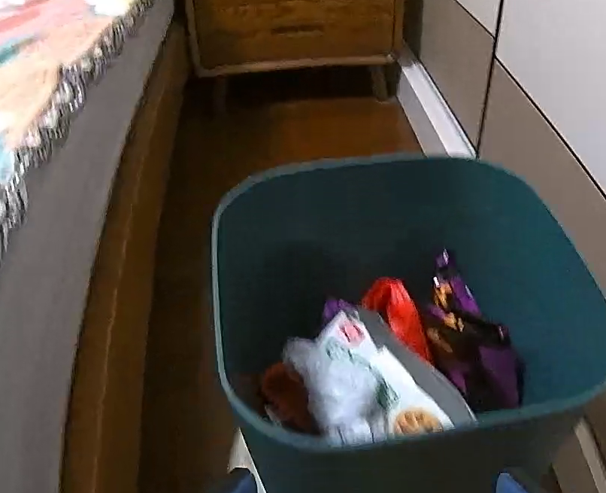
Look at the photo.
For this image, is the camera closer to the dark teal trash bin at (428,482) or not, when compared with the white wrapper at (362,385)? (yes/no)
Yes.
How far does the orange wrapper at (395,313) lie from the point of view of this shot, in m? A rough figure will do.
The camera is 0.42 m from the orange wrapper at (395,313).
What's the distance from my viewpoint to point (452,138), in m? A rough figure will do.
Close to 1.06 m.
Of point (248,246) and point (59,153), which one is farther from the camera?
That's point (59,153).
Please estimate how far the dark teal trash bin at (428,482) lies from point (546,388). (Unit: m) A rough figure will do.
Approximately 0.14 m.
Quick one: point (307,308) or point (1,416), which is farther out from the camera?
Farther: point (307,308)
